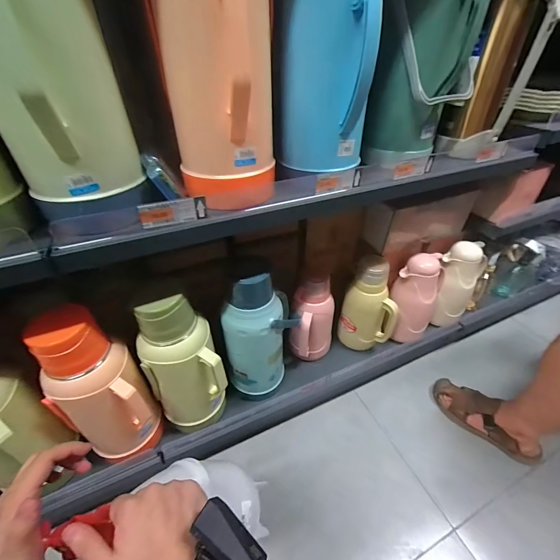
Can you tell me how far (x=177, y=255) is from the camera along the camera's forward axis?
0.624m

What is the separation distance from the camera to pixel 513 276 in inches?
41.13

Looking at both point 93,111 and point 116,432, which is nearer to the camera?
point 93,111

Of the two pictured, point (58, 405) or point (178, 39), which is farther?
point (58, 405)

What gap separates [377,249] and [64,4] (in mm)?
721

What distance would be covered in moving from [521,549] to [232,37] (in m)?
1.123

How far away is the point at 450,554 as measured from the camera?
0.662 m

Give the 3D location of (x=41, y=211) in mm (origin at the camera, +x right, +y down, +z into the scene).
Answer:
(-324, -94, 408)

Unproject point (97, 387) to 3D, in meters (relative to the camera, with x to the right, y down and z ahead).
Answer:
(-0.319, 0.188, 0.525)

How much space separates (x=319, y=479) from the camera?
0.810 meters

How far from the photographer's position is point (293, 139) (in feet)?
1.660

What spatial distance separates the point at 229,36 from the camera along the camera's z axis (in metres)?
0.332

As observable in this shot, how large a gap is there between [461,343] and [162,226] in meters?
1.069

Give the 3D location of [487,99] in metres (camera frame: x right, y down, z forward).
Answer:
(0.425, -0.369, 0.615)

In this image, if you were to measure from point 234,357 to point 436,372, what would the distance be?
686 millimetres

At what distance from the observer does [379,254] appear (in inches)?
31.59

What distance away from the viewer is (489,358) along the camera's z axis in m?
1.003

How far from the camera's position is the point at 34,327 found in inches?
19.84

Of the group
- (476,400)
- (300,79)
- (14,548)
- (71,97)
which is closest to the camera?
(14,548)

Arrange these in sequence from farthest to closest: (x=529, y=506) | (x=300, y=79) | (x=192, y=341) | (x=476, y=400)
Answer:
(x=476, y=400), (x=529, y=506), (x=192, y=341), (x=300, y=79)

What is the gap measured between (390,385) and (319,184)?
2.409ft

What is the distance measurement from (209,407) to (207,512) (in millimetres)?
418

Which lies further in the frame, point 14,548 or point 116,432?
point 116,432
